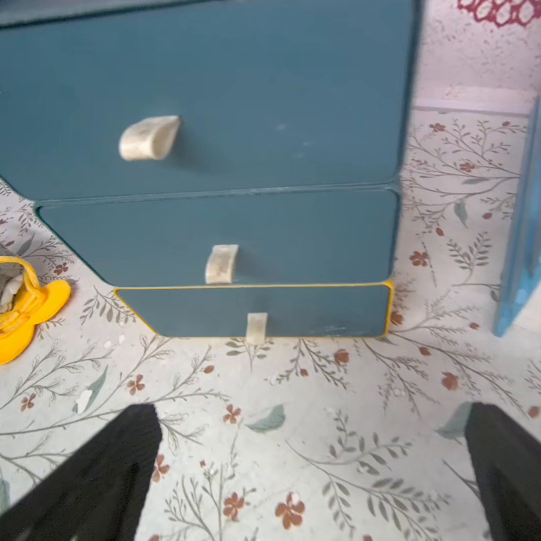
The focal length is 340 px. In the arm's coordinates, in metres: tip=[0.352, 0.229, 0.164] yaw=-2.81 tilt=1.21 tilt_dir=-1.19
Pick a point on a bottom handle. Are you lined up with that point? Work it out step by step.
Bottom handle: at (256, 326)
Going straight down, the gripper lands at: (344, 501)
Gap right in the picture ≈ -0.053 m
Gap up in the picture ≈ 0.087 m
Picture right, in the arm's axes = (cos(yaw), sin(yaw)) = (cos(-2.81), sin(-2.81)) = (-0.946, -0.326)
Picture up, in the arm's axes = (-sin(yaw), cos(yaw)) = (0.326, -0.946)
Move = gap right × picture right + gap up × picture up = -0.053 × (-0.946, -0.326) + 0.087 × (0.326, -0.946) = (0.078, -0.065) m
New position = tip + move = (0.352, 0.229) + (0.078, -0.065) = (0.430, 0.164) m
Length of the move = √(0.078² + (-0.065)²) = 0.102 m
Lined up (within 0.02 m)? 0.102 ≥ 0.02, so no
